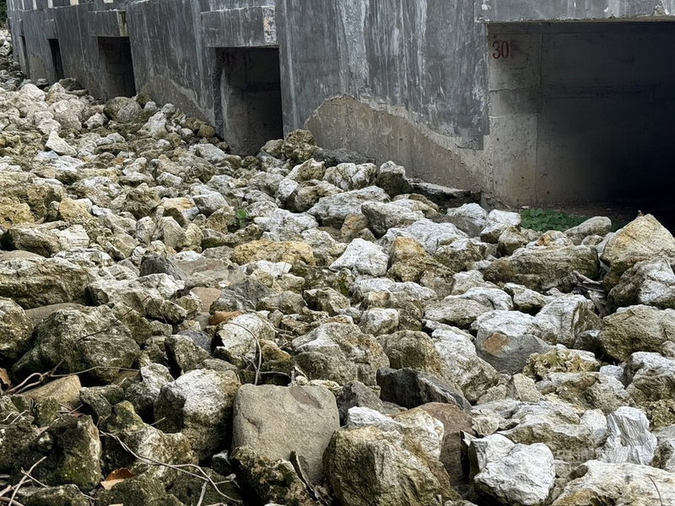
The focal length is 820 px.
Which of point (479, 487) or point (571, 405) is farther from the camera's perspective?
point (571, 405)

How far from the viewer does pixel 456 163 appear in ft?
23.8

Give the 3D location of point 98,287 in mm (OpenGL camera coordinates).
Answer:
(-1214, -178, -4156)

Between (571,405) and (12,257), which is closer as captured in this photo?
(571,405)

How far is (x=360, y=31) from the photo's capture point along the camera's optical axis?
323 inches

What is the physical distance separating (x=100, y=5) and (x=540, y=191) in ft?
31.7

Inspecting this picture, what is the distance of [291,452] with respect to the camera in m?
2.84

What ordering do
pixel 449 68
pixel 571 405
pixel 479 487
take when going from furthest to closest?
pixel 449 68, pixel 571 405, pixel 479 487

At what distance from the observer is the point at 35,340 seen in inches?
139

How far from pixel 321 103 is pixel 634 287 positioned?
5088 millimetres

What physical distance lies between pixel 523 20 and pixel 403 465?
175 inches

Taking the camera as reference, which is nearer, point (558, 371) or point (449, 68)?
point (558, 371)

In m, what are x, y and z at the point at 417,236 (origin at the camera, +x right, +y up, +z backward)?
(0.63, 0.13, -6.45)

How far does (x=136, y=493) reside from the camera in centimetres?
252

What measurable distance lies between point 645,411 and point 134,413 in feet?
6.82

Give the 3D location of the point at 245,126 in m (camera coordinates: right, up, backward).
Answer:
(-1.28, 1.75, -11.34)

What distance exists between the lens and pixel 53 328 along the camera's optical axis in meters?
3.48

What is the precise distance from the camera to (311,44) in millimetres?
8984

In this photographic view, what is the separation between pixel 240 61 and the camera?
36.8 ft

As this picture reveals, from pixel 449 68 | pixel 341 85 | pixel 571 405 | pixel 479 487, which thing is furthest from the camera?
pixel 341 85

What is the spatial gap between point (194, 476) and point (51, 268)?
74.1 inches

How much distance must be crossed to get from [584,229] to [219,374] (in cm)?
388

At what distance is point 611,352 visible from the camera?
4.28 meters
